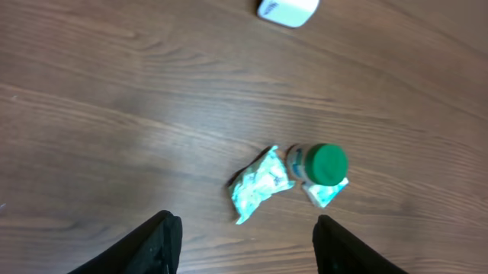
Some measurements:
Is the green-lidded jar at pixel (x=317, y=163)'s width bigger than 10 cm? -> no
